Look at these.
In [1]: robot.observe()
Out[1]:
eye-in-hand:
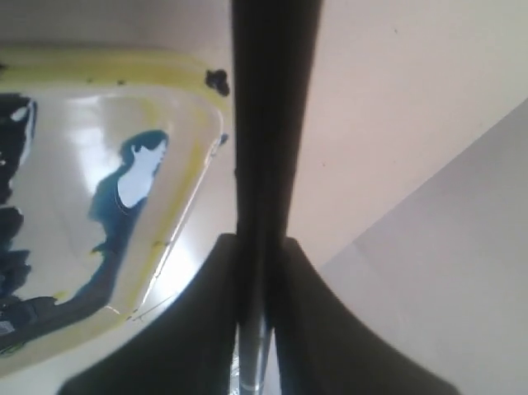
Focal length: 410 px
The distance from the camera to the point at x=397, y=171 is 12.9 in.
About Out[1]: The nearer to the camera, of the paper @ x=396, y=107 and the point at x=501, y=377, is the paper @ x=396, y=107.
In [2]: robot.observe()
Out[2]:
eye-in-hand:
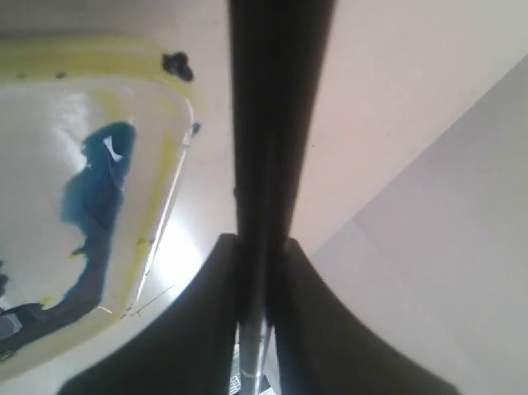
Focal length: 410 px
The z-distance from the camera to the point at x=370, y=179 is 14.9 in.
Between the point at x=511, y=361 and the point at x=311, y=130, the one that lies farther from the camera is the point at x=511, y=361.
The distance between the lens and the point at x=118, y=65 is 3.6 in.
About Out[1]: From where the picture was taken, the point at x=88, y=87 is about 3.7 in away.
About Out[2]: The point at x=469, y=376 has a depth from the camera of 18.4 in.
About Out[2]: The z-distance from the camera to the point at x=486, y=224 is 16.9 in.
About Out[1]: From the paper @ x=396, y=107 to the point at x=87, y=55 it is 6.5 in.
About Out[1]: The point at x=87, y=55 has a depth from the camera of 3.4 in.
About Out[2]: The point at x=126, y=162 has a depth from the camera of 4.9 in.
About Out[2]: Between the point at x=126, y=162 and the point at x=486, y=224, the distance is 16.2 in.
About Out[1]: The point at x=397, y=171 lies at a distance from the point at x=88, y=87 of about 10.9 in.
